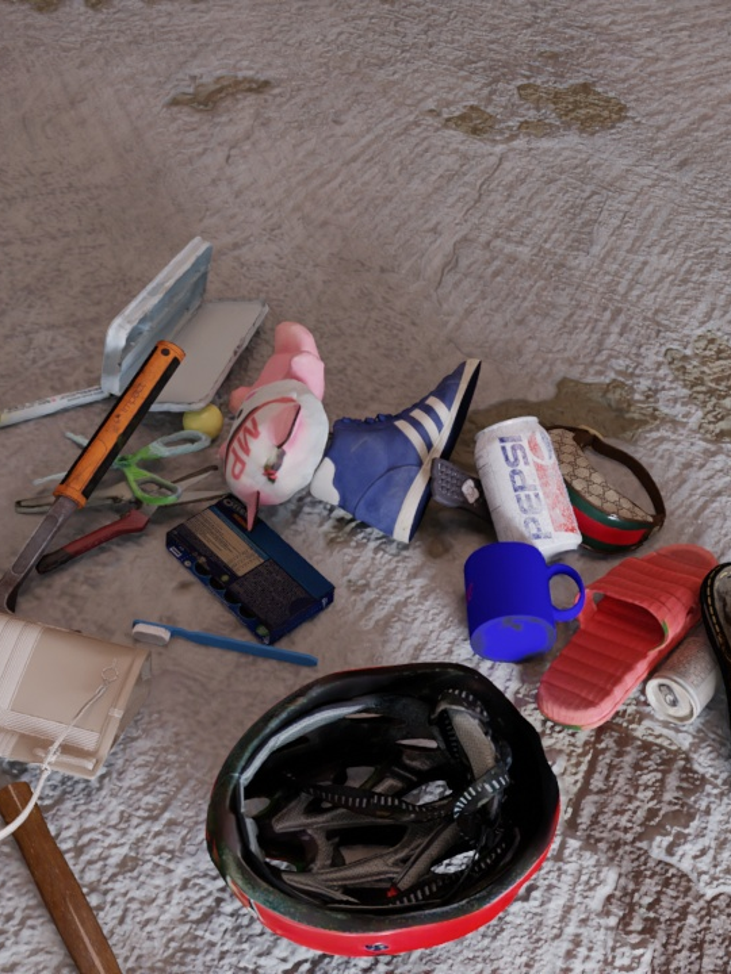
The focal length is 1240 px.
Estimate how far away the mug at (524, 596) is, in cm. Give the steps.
Opposite edges: (465, 599), (585, 599)
True size parallel to the image plane ≈ 11.2 cm
Apparent size = 585 − 465 = 120 px
Distance from the camera = focal length × true size ÷ apparent size = 1240 × 11.2 ÷ 120 = 115.7 cm
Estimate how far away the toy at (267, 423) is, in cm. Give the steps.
Opposite edges: (293, 321), (252, 524)
True size parallel to the image plane ≈ 20.1 cm
Apparent size = √((293 − 252)² + (524 − 321)²) = 207 px
Distance from the camera = focal length × true size ÷ apparent size = 1240 × 20.1 ÷ 207 = 120.4 cm
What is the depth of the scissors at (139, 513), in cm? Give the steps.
Opposite edges: (34, 571), (220, 489)
True size parallel to the image plane ≈ 19.0 cm
Apparent size = √((220 − 34)² + (571 − 489)²) = 203 px
Distance from the camera = focal length × true size ÷ apparent size = 1240 × 19.0 ÷ 203 = 116.1 cm
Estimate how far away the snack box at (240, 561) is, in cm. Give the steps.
Opposite edges: (195, 514), (305, 622)
True size parallel to the image plane ≈ 14.3 cm
Apparent size = √((305 − 195)² + (622 − 514)²) = 154 px
Distance from the camera = focal length × true size ÷ apparent size = 1240 × 14.3 ÷ 154 = 115.1 cm
